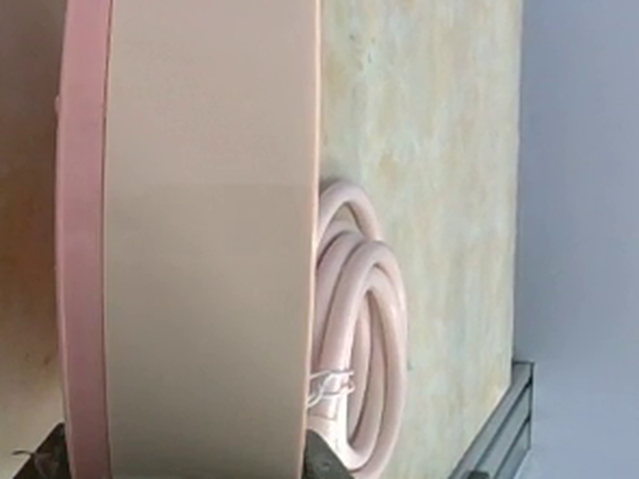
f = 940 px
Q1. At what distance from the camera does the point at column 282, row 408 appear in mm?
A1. 106

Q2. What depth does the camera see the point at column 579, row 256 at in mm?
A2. 751

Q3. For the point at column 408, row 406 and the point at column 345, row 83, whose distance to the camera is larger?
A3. point at column 408, row 406

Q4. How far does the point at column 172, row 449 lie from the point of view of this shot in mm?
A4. 106

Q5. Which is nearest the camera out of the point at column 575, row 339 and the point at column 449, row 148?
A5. point at column 449, row 148

